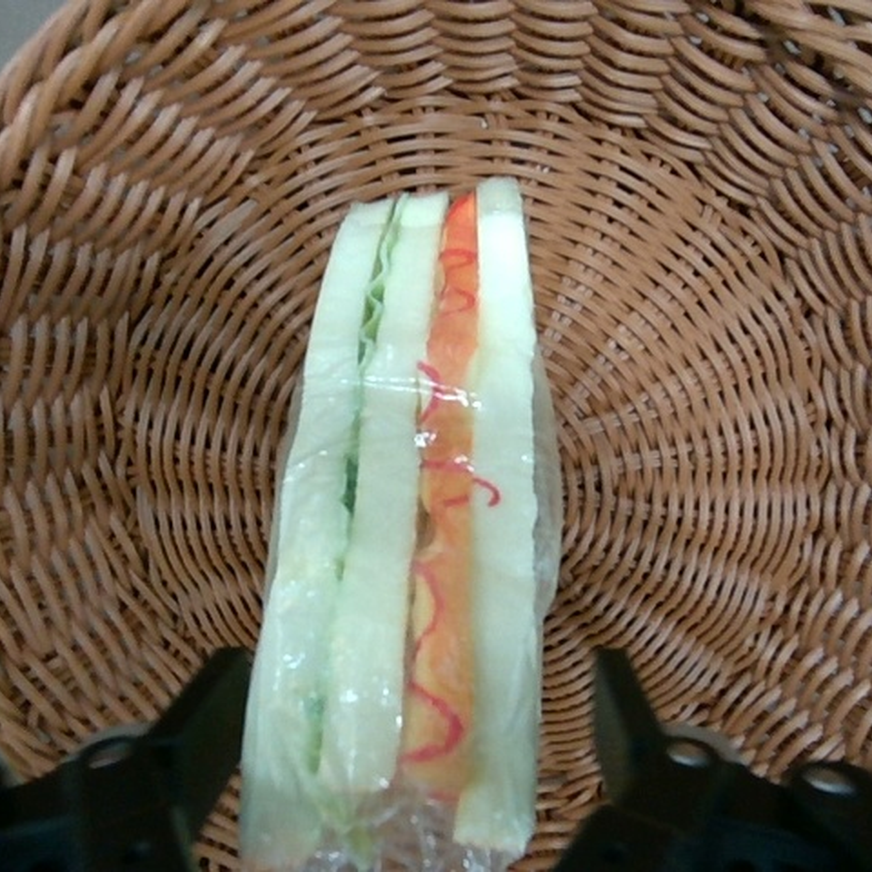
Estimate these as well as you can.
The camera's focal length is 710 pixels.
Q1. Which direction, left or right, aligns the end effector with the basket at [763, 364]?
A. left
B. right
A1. B. right

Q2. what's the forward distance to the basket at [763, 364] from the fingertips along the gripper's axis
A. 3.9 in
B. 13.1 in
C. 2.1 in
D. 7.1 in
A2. C. 2.1 in

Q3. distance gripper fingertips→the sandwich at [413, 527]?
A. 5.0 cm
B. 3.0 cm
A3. A. 5.0 cm

